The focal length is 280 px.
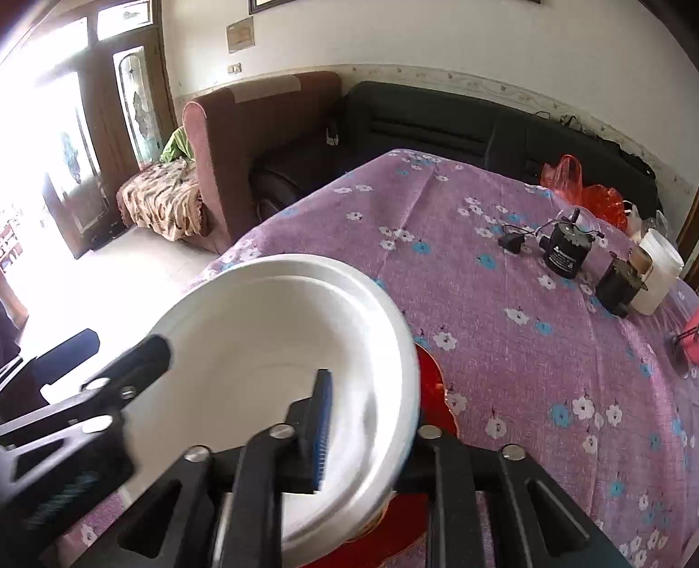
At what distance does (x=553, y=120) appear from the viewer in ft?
3.26

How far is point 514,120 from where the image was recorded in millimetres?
992

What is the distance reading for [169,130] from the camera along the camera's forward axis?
2.25 metres

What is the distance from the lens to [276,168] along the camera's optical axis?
1.17m

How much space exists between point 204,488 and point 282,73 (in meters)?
2.25

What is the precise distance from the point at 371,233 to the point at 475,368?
201 mm

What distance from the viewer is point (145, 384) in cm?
9.2

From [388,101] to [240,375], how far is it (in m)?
1.52

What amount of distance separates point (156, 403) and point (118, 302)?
1814mm

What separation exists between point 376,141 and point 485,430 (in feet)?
4.74

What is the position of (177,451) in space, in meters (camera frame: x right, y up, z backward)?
(-0.090, -0.084, -0.105)

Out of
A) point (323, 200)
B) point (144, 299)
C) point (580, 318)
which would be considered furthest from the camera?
point (144, 299)

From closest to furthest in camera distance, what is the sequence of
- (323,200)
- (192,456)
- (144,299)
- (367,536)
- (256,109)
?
(192,456) → (367,536) → (323,200) → (256,109) → (144,299)

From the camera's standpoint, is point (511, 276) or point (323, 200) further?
point (323, 200)

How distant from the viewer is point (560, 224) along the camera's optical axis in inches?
11.35

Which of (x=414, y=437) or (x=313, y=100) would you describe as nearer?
(x=414, y=437)

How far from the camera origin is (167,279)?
4.719ft

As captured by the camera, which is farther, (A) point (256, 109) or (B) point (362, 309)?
(A) point (256, 109)

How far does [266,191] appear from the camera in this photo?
1239 mm

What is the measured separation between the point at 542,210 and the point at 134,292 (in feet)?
6.42

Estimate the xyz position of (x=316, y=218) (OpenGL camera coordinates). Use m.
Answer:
(-0.044, 0.086, -0.358)

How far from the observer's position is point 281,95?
1121 mm

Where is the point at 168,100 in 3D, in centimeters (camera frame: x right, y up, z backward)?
(-190.2, 199.5, -203.6)
